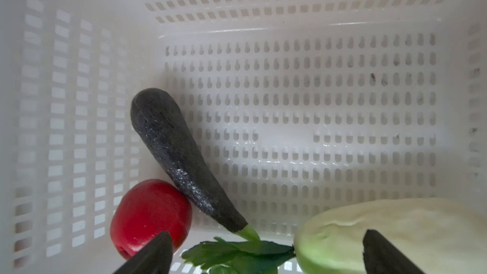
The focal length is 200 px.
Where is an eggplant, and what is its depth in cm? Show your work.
Location: (159, 124)
Endpoints: (138, 92), (238, 234)
Span in the image = √((238 − 138)² + (234 − 92)²) = 174 px
Physical span ≈ 14.6 cm
Distance = focal length × physical span ÷ span in the image = 200 × 14.6 ÷ 174 = 16.8 cm
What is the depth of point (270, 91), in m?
0.19
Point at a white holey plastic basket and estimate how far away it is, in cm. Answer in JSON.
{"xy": [353, 75], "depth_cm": 18.2}
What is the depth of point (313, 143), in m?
0.19
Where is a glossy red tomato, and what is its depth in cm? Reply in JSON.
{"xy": [153, 209], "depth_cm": 15.5}
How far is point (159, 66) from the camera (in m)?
0.21
